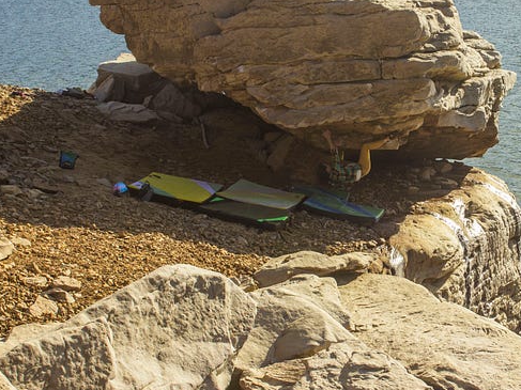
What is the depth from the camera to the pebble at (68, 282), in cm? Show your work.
Opposite edges: (52, 280), (81, 286)
True size across the view ≈ 20.9 cm
Size in the image = √((81 − 52)² + (286 − 280)²) = 30 px
Focal length ≈ 940 px
Distance = focal length × true size ÷ size in the image = 940 × 20.9 ÷ 30 = 654.9 cm
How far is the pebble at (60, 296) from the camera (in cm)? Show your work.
Opposite edges: (45, 291), (75, 301)
True size across the view ≈ 22.1 cm
Size in the image = √((75 − 45)² + (301 − 291)²) = 32 px
Distance = focal length × true size ÷ size in the image = 940 × 22.1 ÷ 32 = 649.2 cm
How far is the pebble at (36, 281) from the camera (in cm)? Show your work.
Opposite edges: (21, 280), (48, 281)
True size across the view ≈ 19.2 cm
Size in the image = √((48 − 21)² + (281 − 280)²) = 27 px
Distance = focal length × true size ÷ size in the image = 940 × 19.2 ÷ 27 = 668.4 cm
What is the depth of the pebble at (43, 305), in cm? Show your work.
Opposite edges: (28, 308), (58, 309)
True size across the view ≈ 20.4 cm
Size in the image = √((58 − 28)² + (309 − 308)²) = 30 px
Distance = focal length × true size ÷ size in the image = 940 × 20.4 ÷ 30 = 639.2 cm
